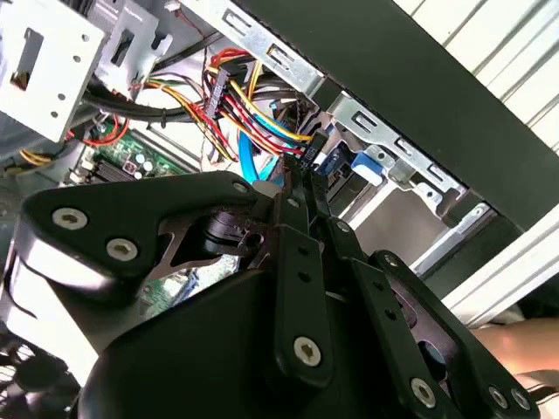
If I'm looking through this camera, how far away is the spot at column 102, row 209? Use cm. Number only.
7.5
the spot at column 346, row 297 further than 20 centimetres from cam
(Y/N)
N
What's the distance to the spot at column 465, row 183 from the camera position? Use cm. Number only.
16.8
